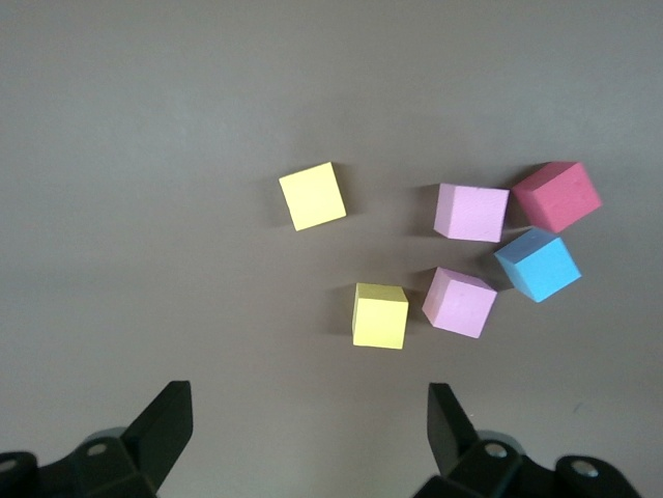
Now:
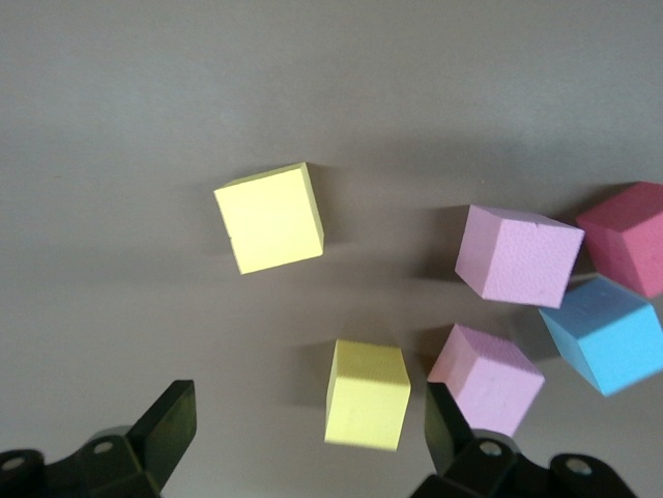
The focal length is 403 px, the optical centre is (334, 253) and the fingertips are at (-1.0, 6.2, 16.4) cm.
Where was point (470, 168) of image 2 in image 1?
[439, 160]
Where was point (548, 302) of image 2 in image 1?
[491, 239]
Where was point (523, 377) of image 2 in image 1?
[482, 292]
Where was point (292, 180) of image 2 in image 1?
[326, 170]
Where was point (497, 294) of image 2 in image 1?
[458, 235]
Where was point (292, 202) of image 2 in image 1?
[325, 185]
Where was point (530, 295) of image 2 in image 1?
[479, 234]
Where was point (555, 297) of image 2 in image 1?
[496, 235]
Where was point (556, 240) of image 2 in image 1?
[491, 197]
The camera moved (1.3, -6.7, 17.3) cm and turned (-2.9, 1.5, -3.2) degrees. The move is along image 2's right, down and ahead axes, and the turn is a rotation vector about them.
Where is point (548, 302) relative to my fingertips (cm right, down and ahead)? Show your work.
Same point in image 1: (491, 239)
Lens distortion: small
Corrected for the turn = (491, 239) rotated by (2.9, -1.5, 3.2) degrees = (480, 227)
Parallax in y = 227 − 302 = -75 px
Pixels from centre = 227 − 253 = -26 px
Depth = (focal length × move down − pixels from centre × move ahead) / parallax = (403 × (-6.7) − (-26) × 17.3) / (-75) = (-2700.1 − (-449.8)) / (-75) = -2250.3 / (-75) = 30.0 cm
Right of the camera ≈ 16.1 cm
Down from the camera ≈ 3.7 cm
Offset = (right, down, depth) − fingertips = (16.1, 3.7, 30.0) − (-1.0, 6.2, 16.4) = (17.1, -2.5, 13.6) cm
Would closing now pinch that exact spot? no
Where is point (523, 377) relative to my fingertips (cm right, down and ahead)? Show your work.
Same point in image 1: (482, 292)
Lens distortion: small
Corrected for the turn = (482, 292) rotated by (2.9, -1.5, 3.2) degrees = (468, 279)
Parallax in y = 279 − 377 = -98 px
Pixels from centre = 279 − 253 = 26 px
Depth = (focal length × move down − pixels from centre × move ahead) / parallax = (403 × (-6.7) − 26 × 17.3) / (-98) = (-2700.1 − 449.8) / (-98) = -3149.9 / (-98) = 32.1 cm
Right of the camera = (x − centre x) × depth / focal length = (523 − 334) × 32.1 / 403 = 15.1 cm
Down from the camera = (y − centre y) × depth / focal length = (377 − 253) × 32.1 / 403 = 9.9 cm
Offset = (right, down, depth) − fingertips = (15.1, 9.9, 32.1) − (-1.0, 6.2, 16.4) = (16.1, 3.7, 15.7) cm
Would closing now pinch that exact spot? no
